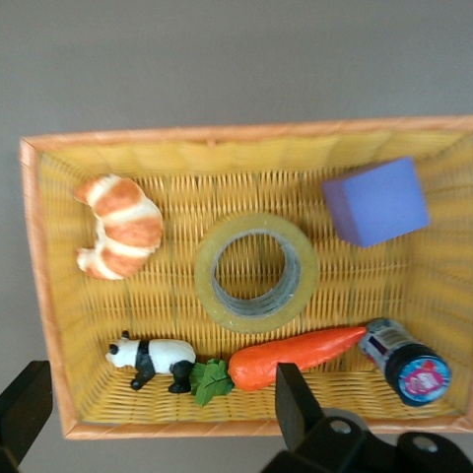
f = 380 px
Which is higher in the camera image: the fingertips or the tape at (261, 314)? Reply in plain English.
The tape at (261, 314) is higher in the camera image.

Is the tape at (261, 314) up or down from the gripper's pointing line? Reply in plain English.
You'd move down.

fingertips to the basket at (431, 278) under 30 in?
Yes.

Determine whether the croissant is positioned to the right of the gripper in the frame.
No.

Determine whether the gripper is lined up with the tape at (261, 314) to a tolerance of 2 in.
No.

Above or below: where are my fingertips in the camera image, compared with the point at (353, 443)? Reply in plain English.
In the camera image, the fingertips are above the point at (353, 443).

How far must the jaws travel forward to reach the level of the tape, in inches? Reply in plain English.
7.5 in more.

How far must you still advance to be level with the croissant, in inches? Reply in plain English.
I'd say 7.2 in.

